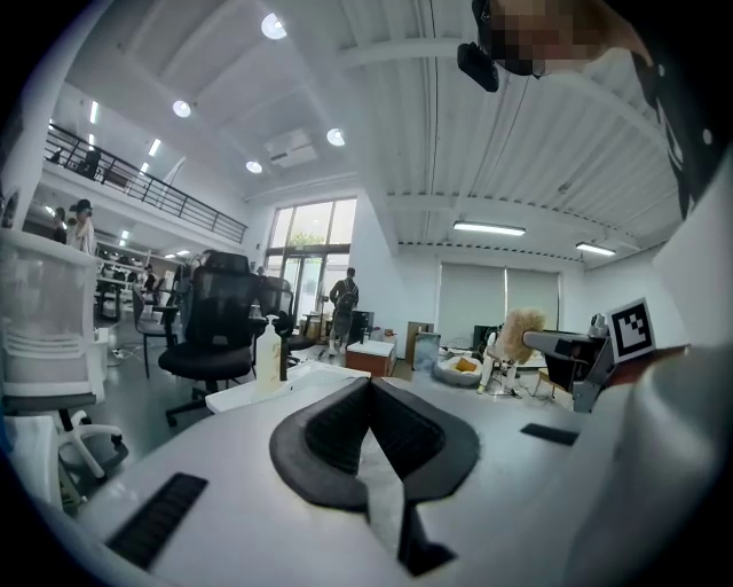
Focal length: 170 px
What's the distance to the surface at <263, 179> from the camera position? 514.1 centimetres
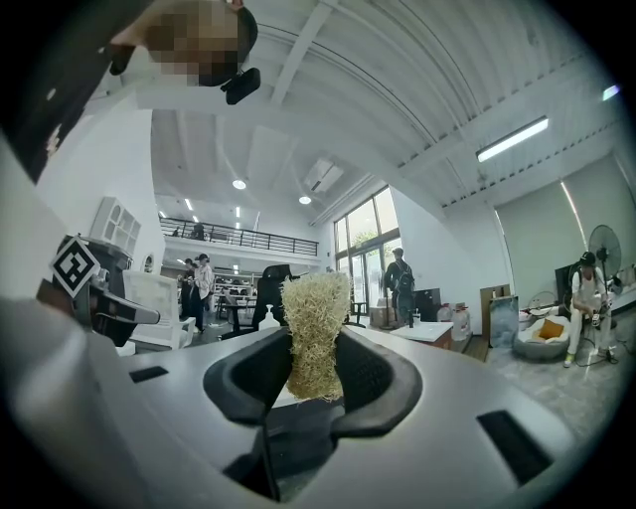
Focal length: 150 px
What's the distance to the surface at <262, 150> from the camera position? 457.6 centimetres
